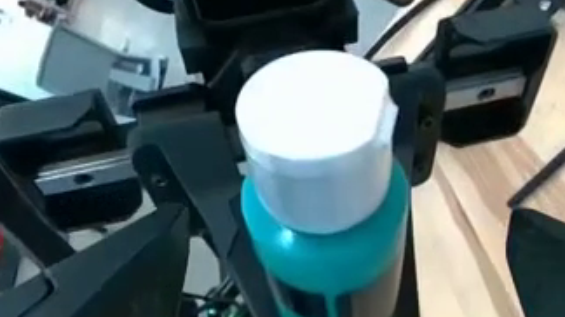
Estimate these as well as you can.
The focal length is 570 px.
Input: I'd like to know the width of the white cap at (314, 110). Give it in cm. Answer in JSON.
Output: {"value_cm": 2.5}
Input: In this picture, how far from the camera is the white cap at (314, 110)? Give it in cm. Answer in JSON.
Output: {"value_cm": 9.6}
